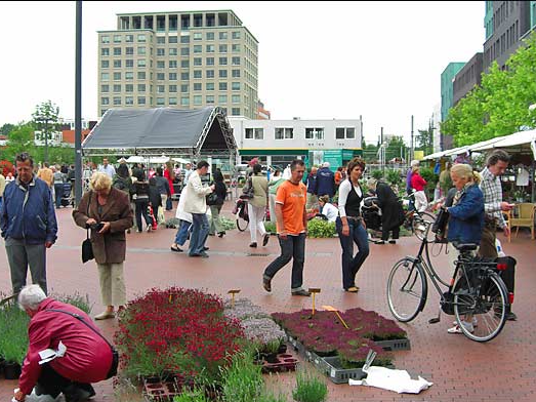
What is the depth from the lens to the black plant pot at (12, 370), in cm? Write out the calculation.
Edges: (12, 361), (12, 379)
Actual size across the view ≈ 15.9 cm
Size in pixels = 379 - 361 = 18 px
Focal length ≈ 750 px
Depth = focal length · actual size / size in pixels = 750 · 15.9 / 18 = 662.5 cm
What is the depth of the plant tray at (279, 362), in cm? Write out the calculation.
Edges: (260, 364), (298, 361)
Actual size across the view ≈ 34.1 cm
Size in pixels = √((298 - 260)² + (364 - 361)²) = 38 px
Depth = focal length · actual size / size in pixels = 750 · 34.1 / 38 = 673.0 cm
